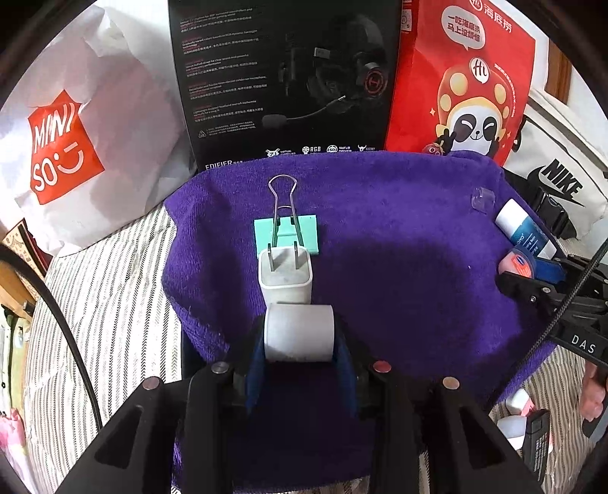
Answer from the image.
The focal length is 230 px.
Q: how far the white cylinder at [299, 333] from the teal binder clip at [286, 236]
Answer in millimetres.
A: 72 mm.
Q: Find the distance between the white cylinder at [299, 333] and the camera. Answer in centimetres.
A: 10 cm.
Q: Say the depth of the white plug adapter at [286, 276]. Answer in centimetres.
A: 11 cm.
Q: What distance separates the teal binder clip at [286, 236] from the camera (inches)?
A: 6 in.
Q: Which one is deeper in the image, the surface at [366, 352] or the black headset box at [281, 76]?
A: The black headset box at [281, 76].
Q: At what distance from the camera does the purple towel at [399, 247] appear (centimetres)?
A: 16 cm.
